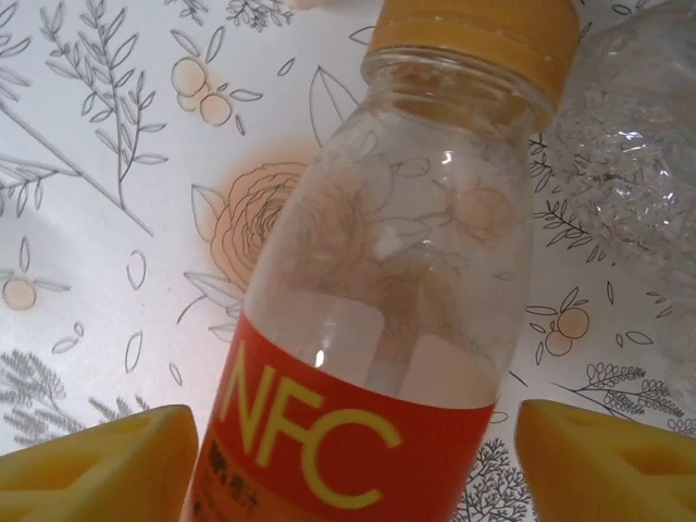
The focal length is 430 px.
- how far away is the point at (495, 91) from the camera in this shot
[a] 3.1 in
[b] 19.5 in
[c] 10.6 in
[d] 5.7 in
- a
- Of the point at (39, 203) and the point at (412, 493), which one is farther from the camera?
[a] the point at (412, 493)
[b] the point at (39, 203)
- b
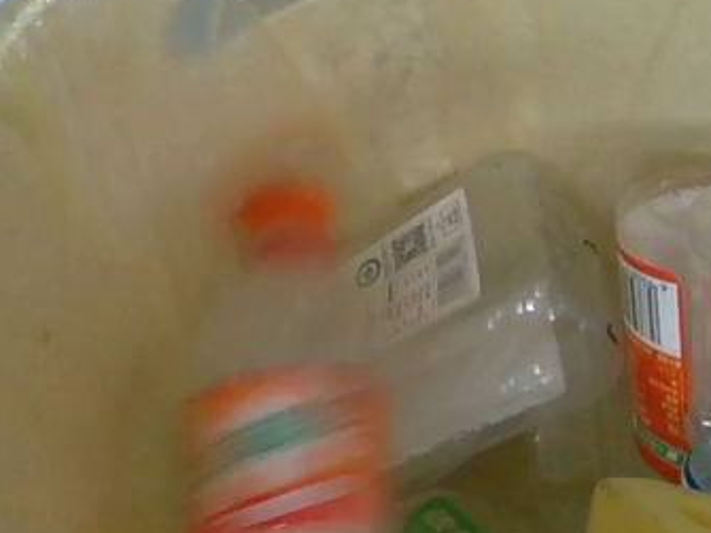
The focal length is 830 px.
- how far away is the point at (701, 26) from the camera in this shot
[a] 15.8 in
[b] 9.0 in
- b
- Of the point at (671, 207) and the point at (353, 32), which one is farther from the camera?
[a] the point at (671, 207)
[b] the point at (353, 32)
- a
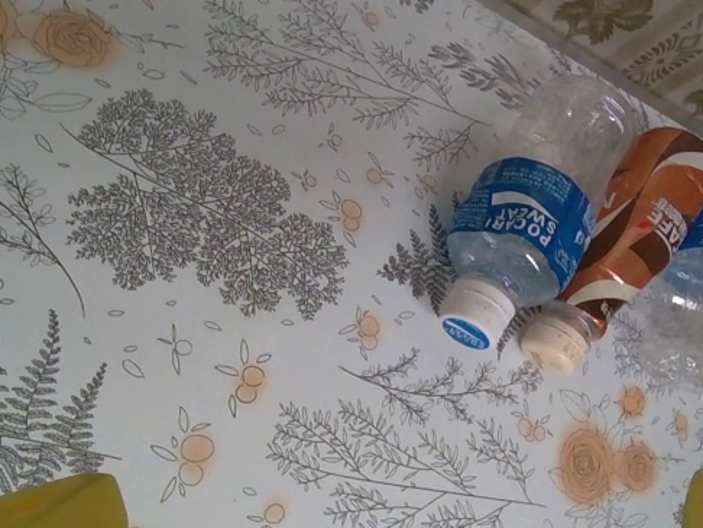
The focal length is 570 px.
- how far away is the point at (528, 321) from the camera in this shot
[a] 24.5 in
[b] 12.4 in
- b
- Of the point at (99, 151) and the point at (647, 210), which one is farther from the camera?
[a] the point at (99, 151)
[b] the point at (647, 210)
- b
